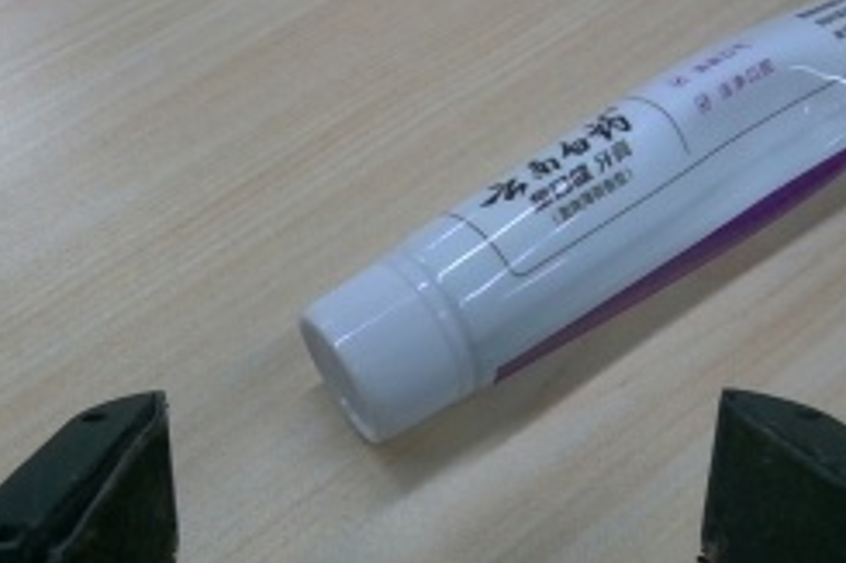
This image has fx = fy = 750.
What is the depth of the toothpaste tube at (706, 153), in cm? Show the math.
True span ~ 3.5 cm
Opposite edges: (660, 78), (754, 231)
Span in pixels = sqrt((754 - 660)**2 + (231 - 78)**2) = 180 px
Distance from the camera = focal length * true span / span in pixels = 750 * 3.5 / 180 = 14.6 cm
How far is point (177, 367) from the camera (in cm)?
14.9
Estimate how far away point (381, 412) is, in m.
0.127
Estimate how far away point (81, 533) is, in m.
0.070
